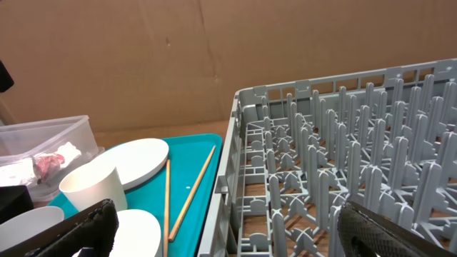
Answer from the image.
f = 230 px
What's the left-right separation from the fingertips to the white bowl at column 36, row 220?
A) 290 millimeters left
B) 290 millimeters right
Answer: A
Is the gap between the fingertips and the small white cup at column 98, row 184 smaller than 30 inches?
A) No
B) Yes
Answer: B
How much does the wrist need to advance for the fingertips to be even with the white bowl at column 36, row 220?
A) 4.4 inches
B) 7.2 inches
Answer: B
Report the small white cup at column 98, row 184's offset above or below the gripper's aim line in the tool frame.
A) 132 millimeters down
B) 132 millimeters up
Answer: A
